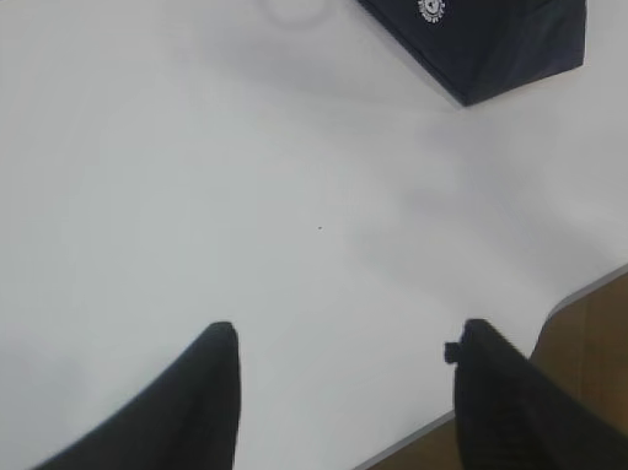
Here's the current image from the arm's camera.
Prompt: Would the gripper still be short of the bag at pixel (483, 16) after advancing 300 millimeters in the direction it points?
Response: yes

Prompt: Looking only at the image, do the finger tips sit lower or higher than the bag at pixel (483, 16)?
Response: lower

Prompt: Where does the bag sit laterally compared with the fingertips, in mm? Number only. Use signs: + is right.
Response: 106

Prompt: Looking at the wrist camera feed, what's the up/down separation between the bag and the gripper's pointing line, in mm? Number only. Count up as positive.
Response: 41

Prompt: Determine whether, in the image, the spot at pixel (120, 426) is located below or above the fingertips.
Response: below

